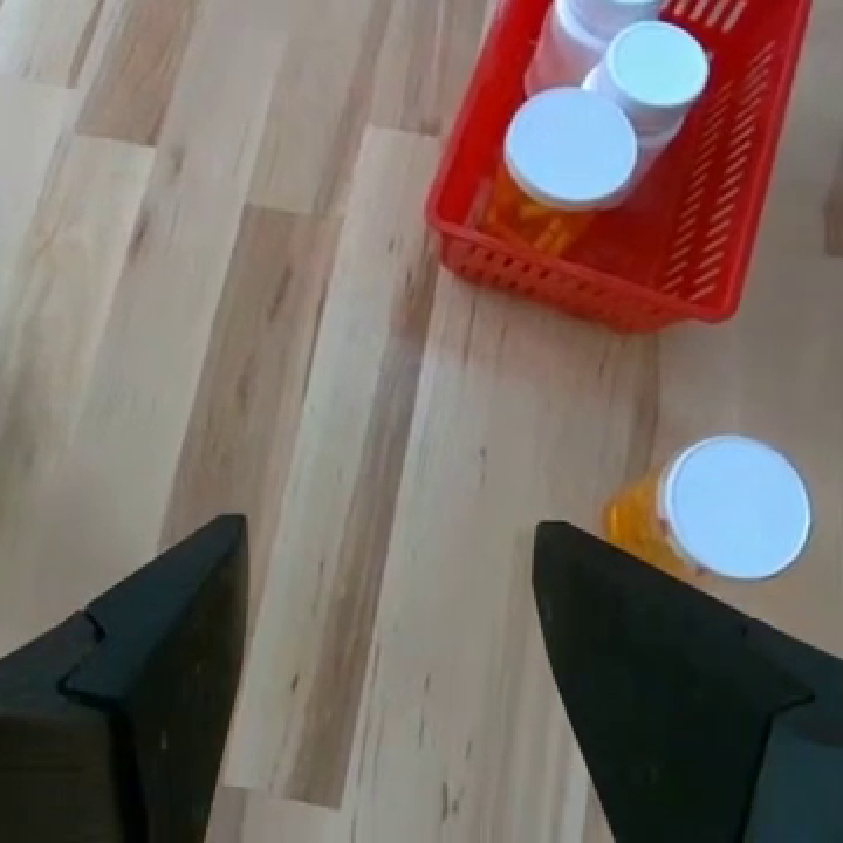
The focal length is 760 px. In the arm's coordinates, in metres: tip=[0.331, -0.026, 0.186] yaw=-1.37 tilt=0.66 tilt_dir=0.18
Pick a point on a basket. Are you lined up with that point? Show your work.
Basket: pixel (684, 230)
Spot straight below the gripper: (354, 629)
Error right in the picture ~ 0.136 m
Error up in the picture ~ 0.158 m
Picture right, in the arm's axes = (cos(yaw), sin(yaw)) = (cos(-1.37), sin(-1.37)) = (0.199, -0.980)
Picture up, in the arm's axes = (-sin(yaw), cos(yaw)) = (0.980, 0.199)
Move = error right * picture right + error up * picture up = 0.136 * (0.199, -0.980) + 0.158 * (0.980, 0.199) = (0.182, -0.102) m
Goal = tip + move = (0.331, -0.026) + (0.182, -0.102) = (0.513, -0.128) m
Distance to move = sqrt(0.182**2 + (-0.102)**2) = 0.209 m
Lined up (within 0.02 m)? 0.209 >= 0.02, so no
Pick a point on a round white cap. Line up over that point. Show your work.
Round white cap: pixel (652, 71)
Spot straight below the gripper: (354, 629)
Error right in the picture ~ 0.102 m
Error up in the picture ~ 0.183 m
Picture right, in the arm's axes = (cos(yaw), sin(yaw)) = (cos(-1.37), sin(-1.37)) = (0.199, -0.980)
Picture up, in the arm's axes = (-sin(yaw), cos(yaw)) = (0.980, 0.199)
Move = error right * picture right + error up * picture up = 0.102 * (0.199, -0.980) + 0.183 * (0.980, 0.199) = (0.200, -0.064) m
Goal = tip + move = (0.331, -0.026) + (0.200, -0.064) = (0.531, -0.090) m
Distance to move = sqrt(0.200**2 + (-0.064)**2) = 0.210 m
Lined up before the move (within 0.02 m)? 0.210 >= 0.02, so no
